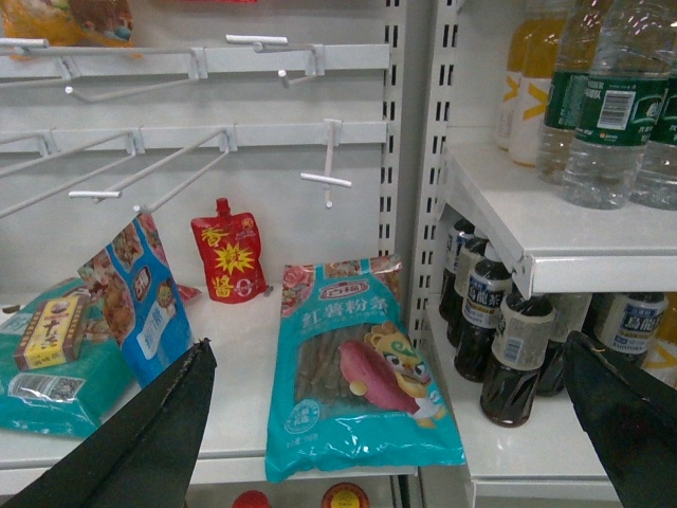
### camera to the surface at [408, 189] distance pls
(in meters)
around 0.705m

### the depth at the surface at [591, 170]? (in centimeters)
around 39.7cm

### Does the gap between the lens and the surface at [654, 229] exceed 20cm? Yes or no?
yes

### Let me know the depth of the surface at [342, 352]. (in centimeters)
around 52.1cm

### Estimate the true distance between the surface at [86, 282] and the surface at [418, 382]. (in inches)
around 14.0in

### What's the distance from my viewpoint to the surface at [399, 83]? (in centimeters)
around 61.2cm

